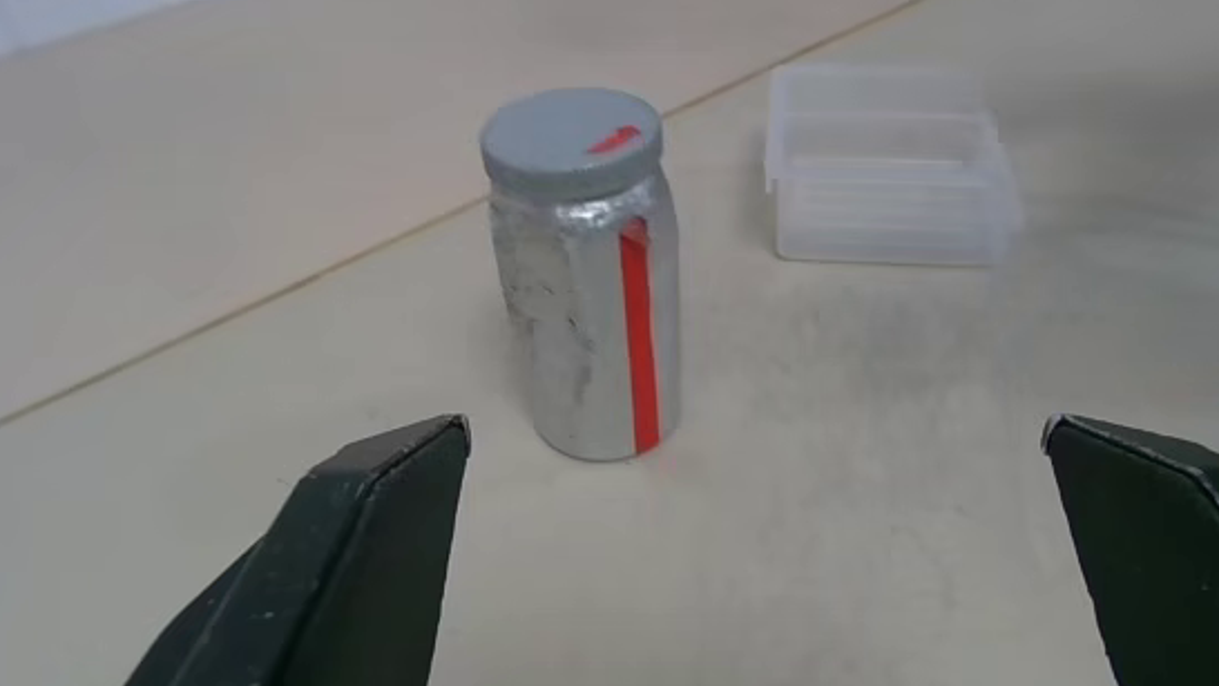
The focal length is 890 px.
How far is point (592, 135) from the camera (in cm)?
22.1
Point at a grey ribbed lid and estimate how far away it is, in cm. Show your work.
Pixel: (570, 141)
Edges: (481, 145), (661, 145)
Size in pixels = 661 - 481 = 180 px
Actual size ≈ 4.5 cm
Depth = focal length · actual size / size in pixels = 890 · 4.5 / 180 = 22.2 cm
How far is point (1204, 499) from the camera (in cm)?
7.4
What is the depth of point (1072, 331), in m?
0.305
